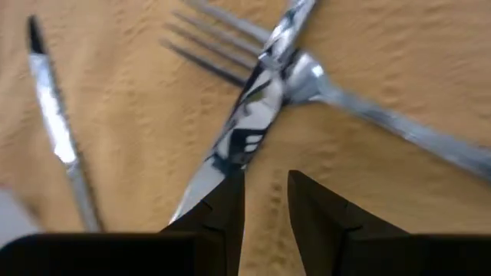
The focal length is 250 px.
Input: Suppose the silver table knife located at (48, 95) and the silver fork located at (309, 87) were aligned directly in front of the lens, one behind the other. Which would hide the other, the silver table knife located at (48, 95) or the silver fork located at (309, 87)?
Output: The silver fork
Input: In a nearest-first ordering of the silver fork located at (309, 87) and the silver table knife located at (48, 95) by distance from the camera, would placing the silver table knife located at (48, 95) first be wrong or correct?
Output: Wrong
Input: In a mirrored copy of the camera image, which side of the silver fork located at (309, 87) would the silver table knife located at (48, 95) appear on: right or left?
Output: Right
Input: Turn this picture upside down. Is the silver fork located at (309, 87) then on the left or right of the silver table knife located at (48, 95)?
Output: Left
